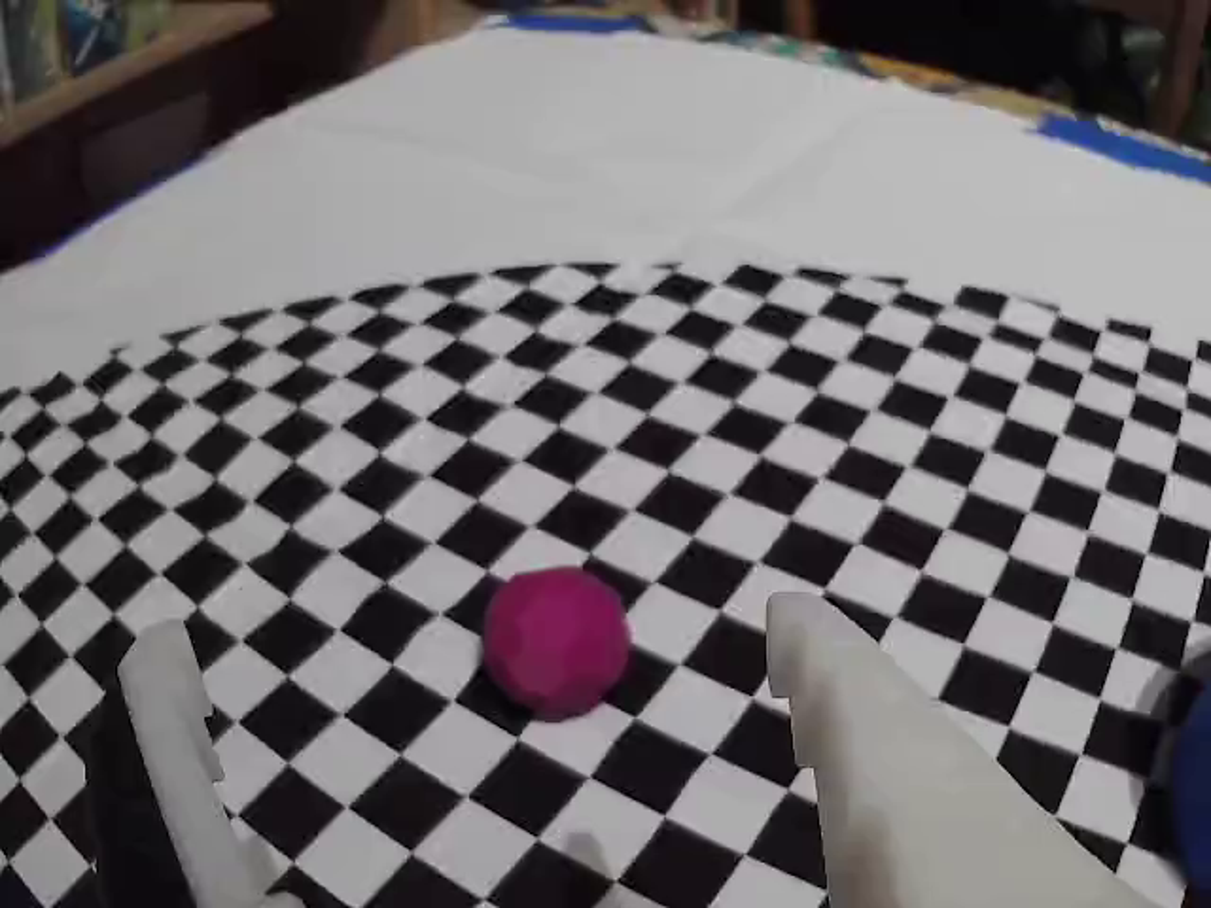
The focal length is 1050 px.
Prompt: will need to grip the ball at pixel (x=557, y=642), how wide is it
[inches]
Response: 1.3 in

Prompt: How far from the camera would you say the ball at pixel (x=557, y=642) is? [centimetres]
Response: 22.0 cm

